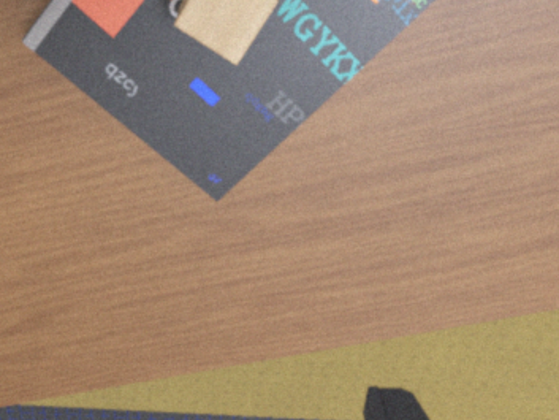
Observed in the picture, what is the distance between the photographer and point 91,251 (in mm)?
444

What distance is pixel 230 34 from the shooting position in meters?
0.323

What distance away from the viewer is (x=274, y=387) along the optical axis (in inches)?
20.86

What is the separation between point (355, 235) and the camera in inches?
17.83

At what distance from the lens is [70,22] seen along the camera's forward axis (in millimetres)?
351

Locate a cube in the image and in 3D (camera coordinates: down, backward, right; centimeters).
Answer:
(225,5), at (-10.1, -31.6, -2.8)

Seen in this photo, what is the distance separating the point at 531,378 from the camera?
1.773ft

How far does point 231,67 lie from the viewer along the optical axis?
37.1 centimetres

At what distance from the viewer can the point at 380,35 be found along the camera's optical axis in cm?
36.9

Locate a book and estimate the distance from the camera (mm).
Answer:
(317, 30), 364 mm
